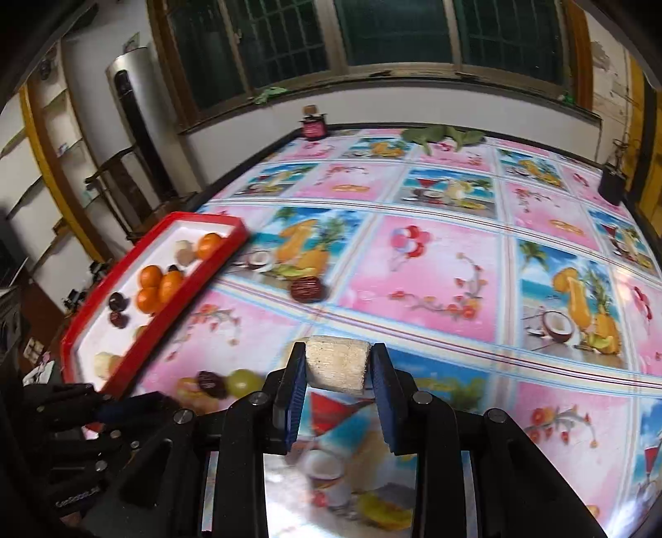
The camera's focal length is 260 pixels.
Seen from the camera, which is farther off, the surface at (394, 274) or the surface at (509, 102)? the surface at (509, 102)
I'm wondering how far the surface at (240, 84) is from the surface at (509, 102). 160.0 centimetres
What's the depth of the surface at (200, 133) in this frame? 146.4 centimetres
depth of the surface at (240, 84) 121.8 centimetres
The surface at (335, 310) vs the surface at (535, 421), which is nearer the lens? the surface at (535, 421)
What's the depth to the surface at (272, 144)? 59.4 centimetres
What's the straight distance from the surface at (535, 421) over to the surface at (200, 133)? 216.7 centimetres
